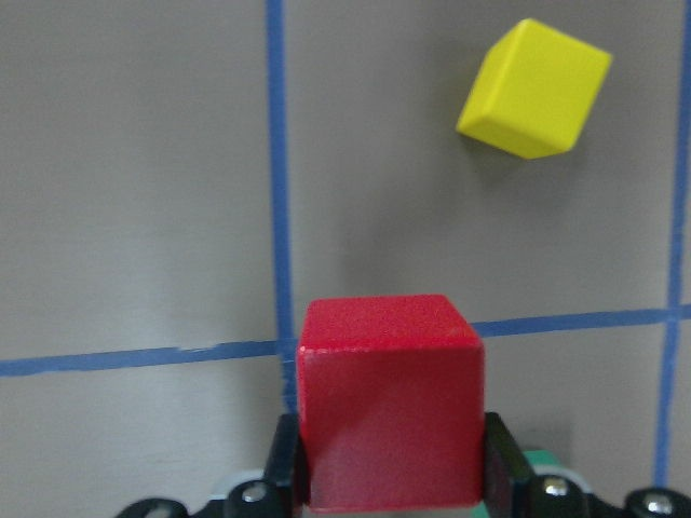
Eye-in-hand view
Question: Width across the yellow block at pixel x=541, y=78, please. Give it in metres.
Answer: Around 0.063m.

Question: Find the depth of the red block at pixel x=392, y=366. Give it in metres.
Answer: Around 0.134m.

